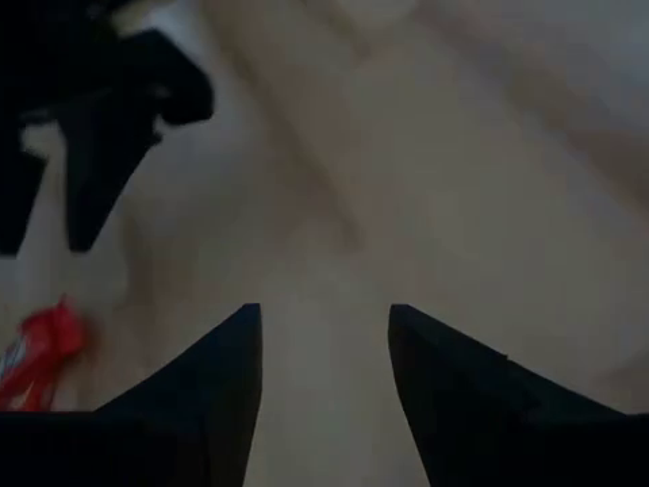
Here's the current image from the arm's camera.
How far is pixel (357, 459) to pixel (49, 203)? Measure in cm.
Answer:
around 32 centimeters
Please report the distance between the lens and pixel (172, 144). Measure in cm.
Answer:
around 34 centimeters
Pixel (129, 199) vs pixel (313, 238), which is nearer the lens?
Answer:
pixel (313, 238)
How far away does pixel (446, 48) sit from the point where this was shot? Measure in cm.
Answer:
around 30 centimeters
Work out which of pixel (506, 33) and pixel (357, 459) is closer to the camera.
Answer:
pixel (357, 459)
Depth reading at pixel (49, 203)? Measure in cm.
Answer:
around 35 centimeters
